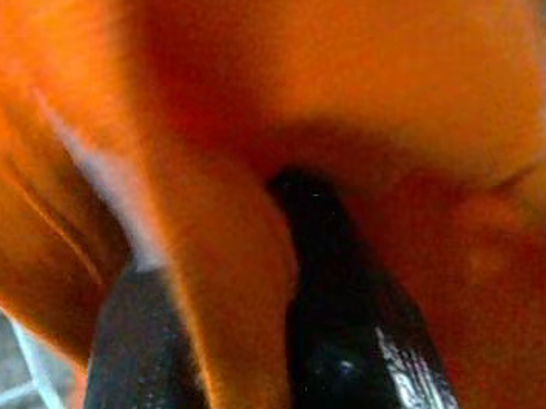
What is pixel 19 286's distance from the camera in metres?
0.078

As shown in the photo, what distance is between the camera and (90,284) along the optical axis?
8.0 cm

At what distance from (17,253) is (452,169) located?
57 mm

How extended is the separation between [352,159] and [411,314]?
0.022 m

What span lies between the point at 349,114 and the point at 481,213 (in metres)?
0.027

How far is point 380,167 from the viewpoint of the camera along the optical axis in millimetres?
83

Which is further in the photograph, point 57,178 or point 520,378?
point 520,378

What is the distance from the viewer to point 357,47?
75 millimetres

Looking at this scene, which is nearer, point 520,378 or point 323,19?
point 323,19

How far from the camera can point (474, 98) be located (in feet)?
0.264

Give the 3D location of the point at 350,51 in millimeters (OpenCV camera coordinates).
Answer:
(9, -18, 74)

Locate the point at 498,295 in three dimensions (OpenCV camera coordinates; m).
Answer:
(0.032, 0.013, 0.096)

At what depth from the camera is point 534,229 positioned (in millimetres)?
92

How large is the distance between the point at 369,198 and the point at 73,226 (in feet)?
0.129

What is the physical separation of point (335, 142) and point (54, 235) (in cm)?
3.7

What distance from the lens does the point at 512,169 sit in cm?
8.7

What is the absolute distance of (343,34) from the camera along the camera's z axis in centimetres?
7.4

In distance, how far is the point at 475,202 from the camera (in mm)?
91

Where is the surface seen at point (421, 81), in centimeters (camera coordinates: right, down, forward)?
(1.8, -1.5, 7.8)

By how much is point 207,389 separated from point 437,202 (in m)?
0.046
